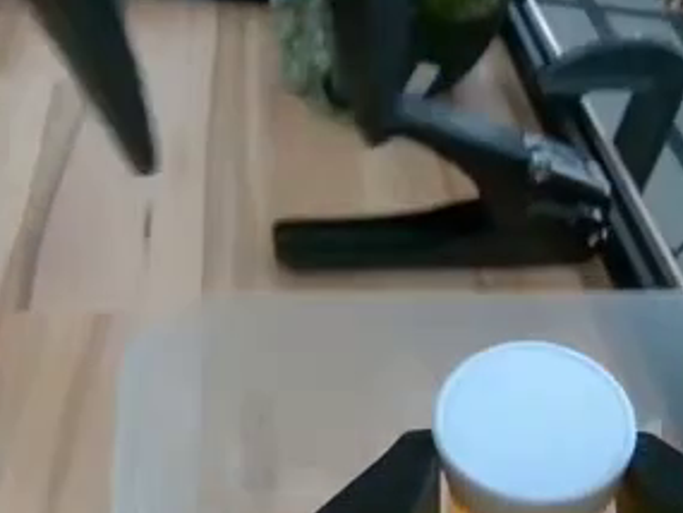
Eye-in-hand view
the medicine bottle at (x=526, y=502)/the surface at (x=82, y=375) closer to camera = the medicine bottle at (x=526, y=502)
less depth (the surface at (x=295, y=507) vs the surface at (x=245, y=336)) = the surface at (x=245, y=336)
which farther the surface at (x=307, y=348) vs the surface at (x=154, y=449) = the surface at (x=307, y=348)
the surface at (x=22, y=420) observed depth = 263mm
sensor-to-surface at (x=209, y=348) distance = 201mm
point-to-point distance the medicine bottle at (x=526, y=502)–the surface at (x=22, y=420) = 213mm
